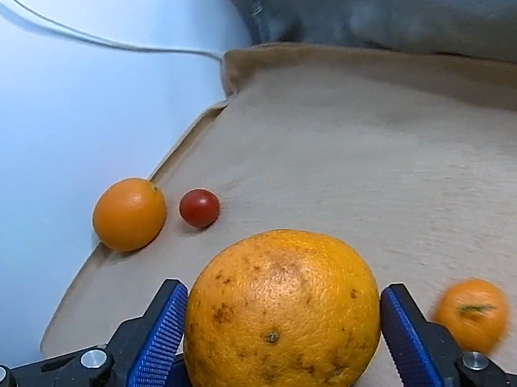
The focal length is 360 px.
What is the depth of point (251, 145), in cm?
32.8
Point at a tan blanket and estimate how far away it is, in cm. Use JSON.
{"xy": [483, 178], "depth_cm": 19.3}
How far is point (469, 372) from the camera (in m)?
0.07
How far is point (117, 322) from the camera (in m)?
0.29
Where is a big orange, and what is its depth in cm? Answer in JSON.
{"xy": [281, 324], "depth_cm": 9.6}
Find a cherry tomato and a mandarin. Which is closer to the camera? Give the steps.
Cherry tomato: pixel (199, 208), depth: about 28.6 cm
Mandarin: pixel (473, 315), depth: about 13.5 cm
Compare the depths: 13.5 < 28.6
Closer: mandarin
